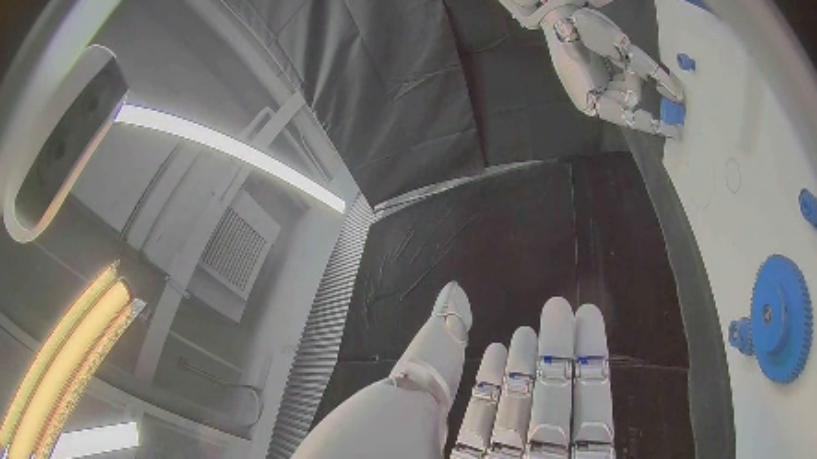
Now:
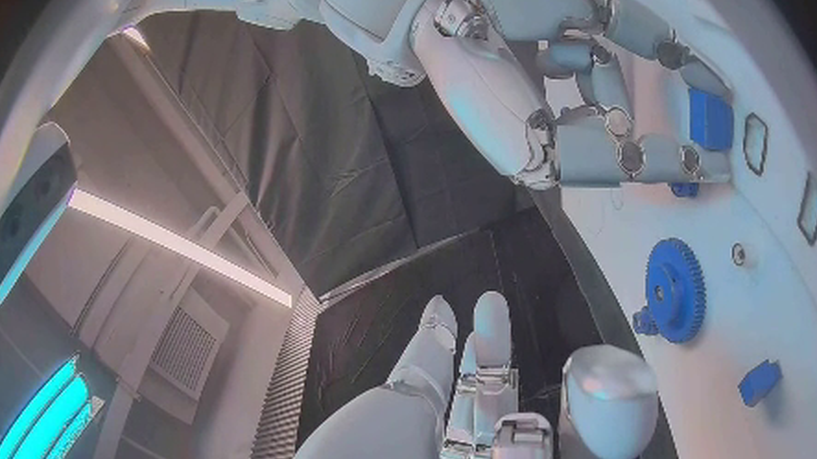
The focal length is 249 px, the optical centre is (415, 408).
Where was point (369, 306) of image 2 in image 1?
[428, 221]
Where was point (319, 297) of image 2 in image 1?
[374, 206]
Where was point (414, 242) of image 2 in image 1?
[482, 160]
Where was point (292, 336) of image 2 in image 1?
[343, 244]
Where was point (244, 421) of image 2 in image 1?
[290, 322]
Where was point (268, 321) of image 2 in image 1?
[320, 226]
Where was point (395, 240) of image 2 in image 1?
[462, 155]
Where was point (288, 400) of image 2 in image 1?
[336, 307]
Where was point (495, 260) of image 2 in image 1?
[570, 199]
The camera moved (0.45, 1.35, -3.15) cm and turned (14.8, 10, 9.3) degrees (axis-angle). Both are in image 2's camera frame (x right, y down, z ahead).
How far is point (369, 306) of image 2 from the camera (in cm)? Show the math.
In image 1: (428, 221)
Lens distortion: too large to triangulate
Depth ≈ 125.0 cm
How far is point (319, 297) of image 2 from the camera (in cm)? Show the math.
In image 1: (374, 206)
Lens distortion: too large to triangulate
Depth ≈ 147.2 cm
